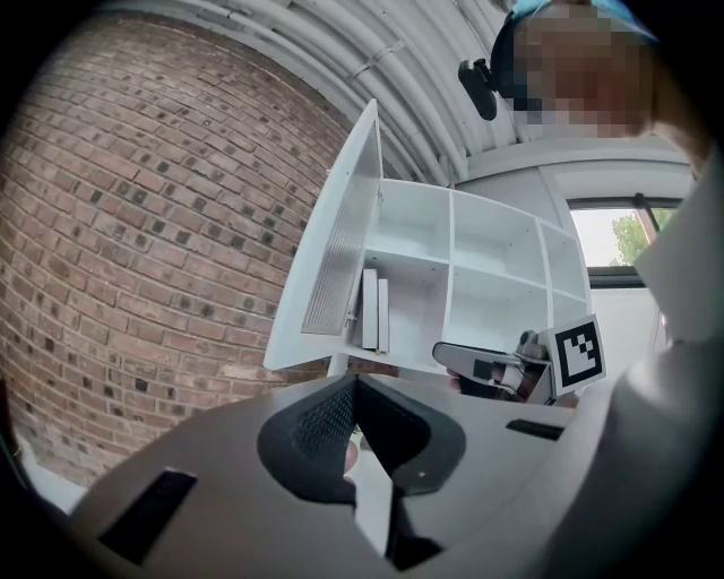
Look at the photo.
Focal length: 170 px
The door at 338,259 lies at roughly 33.2 cm from the camera.
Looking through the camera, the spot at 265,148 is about 51.0 cm away.
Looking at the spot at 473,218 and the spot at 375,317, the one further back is the spot at 473,218.
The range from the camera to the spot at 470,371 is 16.6 cm.
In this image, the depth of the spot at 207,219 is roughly 40.5 cm.
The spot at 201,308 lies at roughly 40.1 cm from the camera.
